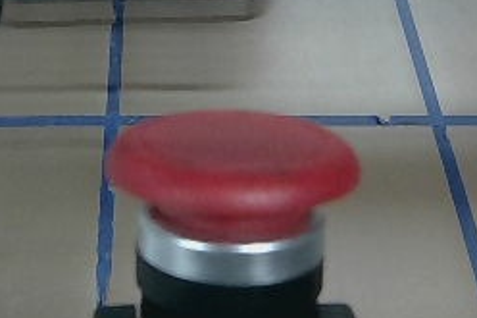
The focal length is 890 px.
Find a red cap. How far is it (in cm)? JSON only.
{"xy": [225, 176], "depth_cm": 12.3}
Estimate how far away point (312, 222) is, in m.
0.13
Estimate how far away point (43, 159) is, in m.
0.64
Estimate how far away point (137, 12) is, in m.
0.74
